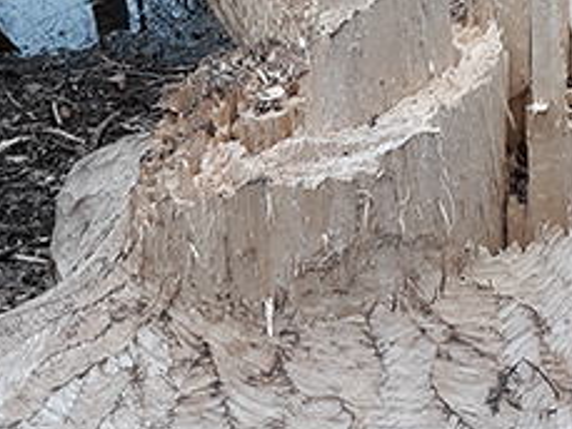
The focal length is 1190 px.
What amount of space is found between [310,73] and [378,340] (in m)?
0.23

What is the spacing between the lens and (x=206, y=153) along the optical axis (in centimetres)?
103

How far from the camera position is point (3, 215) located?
2.67m

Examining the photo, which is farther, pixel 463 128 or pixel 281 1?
pixel 281 1

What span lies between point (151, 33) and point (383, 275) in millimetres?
2943

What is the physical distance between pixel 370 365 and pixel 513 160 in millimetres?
253

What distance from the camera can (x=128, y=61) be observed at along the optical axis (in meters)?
3.52

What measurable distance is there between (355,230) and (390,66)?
0.51 ft

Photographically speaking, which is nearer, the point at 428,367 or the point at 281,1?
the point at 428,367

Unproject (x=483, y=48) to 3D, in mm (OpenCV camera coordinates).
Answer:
(179, -150, 1061)

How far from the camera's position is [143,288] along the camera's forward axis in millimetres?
1028

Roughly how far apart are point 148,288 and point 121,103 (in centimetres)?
224

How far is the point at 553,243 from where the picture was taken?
1.02 m

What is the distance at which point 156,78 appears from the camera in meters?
3.34

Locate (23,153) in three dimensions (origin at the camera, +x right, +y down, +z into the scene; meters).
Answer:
(-0.62, -0.15, 2.94)

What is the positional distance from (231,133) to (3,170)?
1915mm

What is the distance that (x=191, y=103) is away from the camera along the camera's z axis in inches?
43.2

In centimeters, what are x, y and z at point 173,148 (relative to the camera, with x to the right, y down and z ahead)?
(-10, -6, 107)

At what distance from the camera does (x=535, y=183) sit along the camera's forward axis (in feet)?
3.34

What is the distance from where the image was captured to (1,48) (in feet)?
12.8
